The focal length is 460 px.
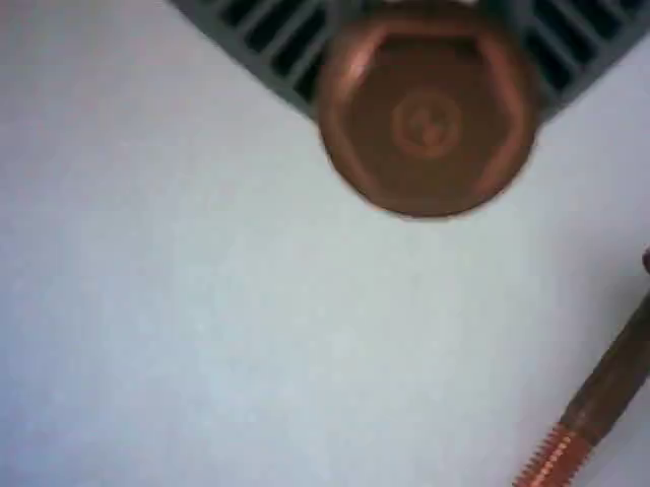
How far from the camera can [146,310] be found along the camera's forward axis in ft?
0.777

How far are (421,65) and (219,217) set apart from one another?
0.554 ft

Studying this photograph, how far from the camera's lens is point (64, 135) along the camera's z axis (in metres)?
0.210

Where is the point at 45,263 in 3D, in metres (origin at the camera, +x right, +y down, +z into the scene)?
(-0.133, 0.013, 0.230)

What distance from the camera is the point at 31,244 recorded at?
226mm

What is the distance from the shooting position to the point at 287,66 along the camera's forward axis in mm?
72

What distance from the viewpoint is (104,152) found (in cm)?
21.2

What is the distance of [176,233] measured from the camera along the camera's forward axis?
0.732ft

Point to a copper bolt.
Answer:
[428, 107]

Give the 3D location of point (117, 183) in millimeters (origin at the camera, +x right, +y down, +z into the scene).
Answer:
(-92, -25, 216)

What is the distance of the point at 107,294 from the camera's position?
0.769 ft

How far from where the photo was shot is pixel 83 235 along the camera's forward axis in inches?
8.85
